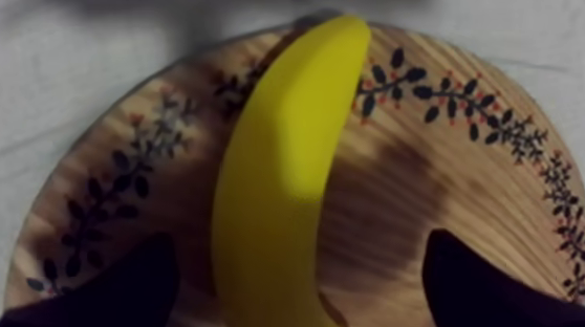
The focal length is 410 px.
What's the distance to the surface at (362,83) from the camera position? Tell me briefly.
The camera is separated from the surface at (362,83) by 14.1 cm.
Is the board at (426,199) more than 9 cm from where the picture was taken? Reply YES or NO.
YES
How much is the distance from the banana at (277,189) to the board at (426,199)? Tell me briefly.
The distance from the banana at (277,189) to the board at (426,199) is 7.7 cm.
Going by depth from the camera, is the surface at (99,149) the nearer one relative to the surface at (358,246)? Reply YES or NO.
YES
